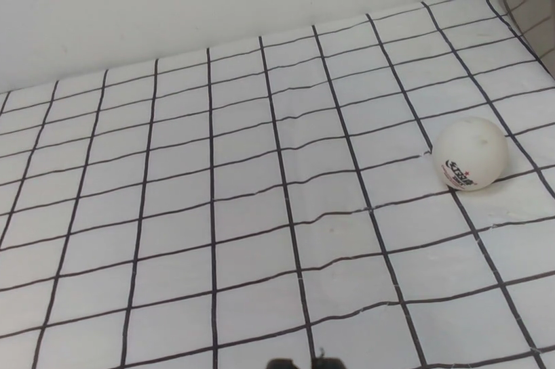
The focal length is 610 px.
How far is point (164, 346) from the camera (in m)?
0.301
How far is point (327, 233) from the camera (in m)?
0.340
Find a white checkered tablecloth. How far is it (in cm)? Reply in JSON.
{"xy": [125, 271], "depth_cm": 34.8}
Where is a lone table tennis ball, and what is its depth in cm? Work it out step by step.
Position in the image: (471, 154)
Edge pixels: (434, 166), (507, 141)
Size in the image = √((507 - 434)² + (166 - 141)²) = 77 px
Physical size ≈ 3.9 cm
Depth = focal length × physical size / size in the image = 610 × 3.9 / 77 = 30.9 cm
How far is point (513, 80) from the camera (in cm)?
41.6
